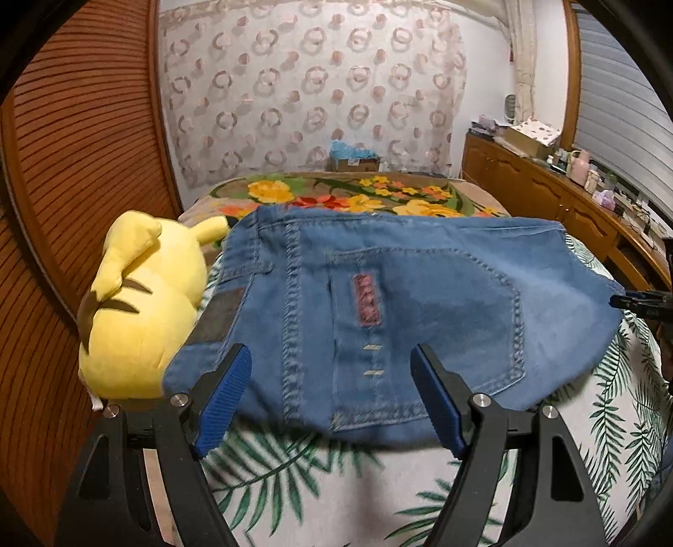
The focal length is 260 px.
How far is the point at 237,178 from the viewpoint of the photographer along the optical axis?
1.130 meters

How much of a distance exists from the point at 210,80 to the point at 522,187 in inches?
87.11

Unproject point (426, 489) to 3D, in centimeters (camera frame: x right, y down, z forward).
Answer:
(5.9, 12.6, 11.3)

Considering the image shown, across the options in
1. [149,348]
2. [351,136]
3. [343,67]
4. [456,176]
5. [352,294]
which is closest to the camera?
[352,294]

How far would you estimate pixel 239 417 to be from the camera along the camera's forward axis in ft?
0.497

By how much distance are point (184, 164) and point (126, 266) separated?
5.600 feet

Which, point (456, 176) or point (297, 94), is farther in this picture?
point (456, 176)

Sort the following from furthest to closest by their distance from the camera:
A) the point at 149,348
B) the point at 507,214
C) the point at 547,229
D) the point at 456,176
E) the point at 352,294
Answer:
the point at 456,176
the point at 507,214
the point at 547,229
the point at 149,348
the point at 352,294

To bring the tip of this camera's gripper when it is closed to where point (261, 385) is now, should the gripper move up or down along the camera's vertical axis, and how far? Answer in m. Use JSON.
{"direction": "down", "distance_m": 0.028}

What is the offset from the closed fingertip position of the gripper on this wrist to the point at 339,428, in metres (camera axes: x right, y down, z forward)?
(0.006, 0.049, 0.003)

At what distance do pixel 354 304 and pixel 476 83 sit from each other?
2322 mm

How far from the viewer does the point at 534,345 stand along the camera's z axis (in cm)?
15.7

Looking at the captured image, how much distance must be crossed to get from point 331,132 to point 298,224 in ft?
5.708

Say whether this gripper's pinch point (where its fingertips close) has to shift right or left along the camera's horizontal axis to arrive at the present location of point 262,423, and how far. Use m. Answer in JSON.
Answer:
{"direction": "left", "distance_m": 0.044}

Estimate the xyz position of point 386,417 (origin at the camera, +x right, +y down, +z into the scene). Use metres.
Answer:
(0.034, 0.081, 0.140)

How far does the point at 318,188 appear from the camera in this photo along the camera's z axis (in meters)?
1.098

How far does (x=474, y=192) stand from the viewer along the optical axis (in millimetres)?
1200

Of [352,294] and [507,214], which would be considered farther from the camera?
[507,214]

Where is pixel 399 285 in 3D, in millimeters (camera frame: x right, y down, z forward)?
(56, 2, 205)

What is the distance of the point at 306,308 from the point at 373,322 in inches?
2.07

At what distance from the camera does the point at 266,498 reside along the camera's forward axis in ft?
0.365

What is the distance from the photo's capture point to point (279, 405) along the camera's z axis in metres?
0.139

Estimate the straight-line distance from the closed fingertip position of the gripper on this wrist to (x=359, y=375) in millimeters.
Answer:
46

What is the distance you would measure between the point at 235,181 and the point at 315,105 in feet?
3.055

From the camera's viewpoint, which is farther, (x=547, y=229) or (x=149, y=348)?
(x=547, y=229)

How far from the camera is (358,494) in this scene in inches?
4.51

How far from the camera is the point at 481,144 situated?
1573mm
